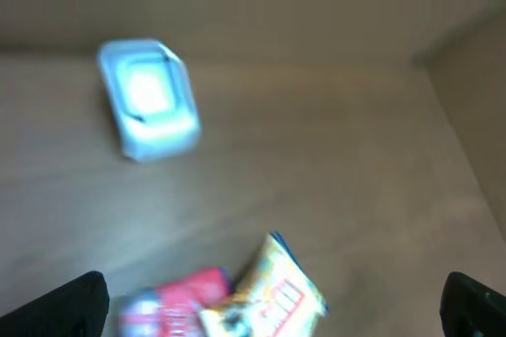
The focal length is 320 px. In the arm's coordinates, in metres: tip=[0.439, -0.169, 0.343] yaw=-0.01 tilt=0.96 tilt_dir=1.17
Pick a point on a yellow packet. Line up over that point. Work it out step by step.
Yellow packet: pixel (270, 295)
Going straight down, the gripper lands at: (133, 304)
Offset right in the image ≈ 0.157 m
Offset up in the image ≈ 0.014 m
Image right, in the arm's axes = (cos(yaw), sin(yaw)) = (cos(-0.01), sin(-0.01)) = (1.000, -0.010)
Image up, in the arm's axes = (-sin(yaw), cos(yaw)) = (0.010, 1.000)
Move = offset right × image right + offset up × image up = 0.157 × (1.000, -0.010) + 0.014 × (0.010, 1.000) = (0.157, 0.012) m
Target = tip + move = (0.439, -0.169) + (0.157, 0.012) = (0.596, -0.157) m
Distance to move = √(0.157² + 0.012²) = 0.157 m
Lined up before the move (within 0.02 m)? 0.157 ≥ 0.02, so no
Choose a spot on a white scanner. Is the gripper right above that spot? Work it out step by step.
White scanner: pixel (147, 97)
Going straight down, the gripper lands at: (133, 304)
Offset right in the image ≈ -0.027 m (measured in the arm's xy plane; from this camera angle, the point appears right of the landing spot)
Offset up in the image ≈ 0.232 m
Image right, in the arm's axes = (cos(yaw), sin(yaw)) = (cos(-0.01), sin(-0.01)) = (1.000, -0.010)
Image up, in the arm's axes = (-sin(yaw), cos(yaw)) = (0.010, 1.000)
Move = offset right × image right + offset up × image up = -0.027 × (1.000, -0.010) + 0.232 × (0.010, 1.000) = (-0.025, 0.232) m
Target = tip + move = (0.439, -0.169) + (-0.025, 0.232) = (0.414, 0.063) m
Distance to move = √((-0.025)² + 0.232²) = 0.233 m
Lined up (within 0.02 m)? 0.233 ≥ 0.02, so no
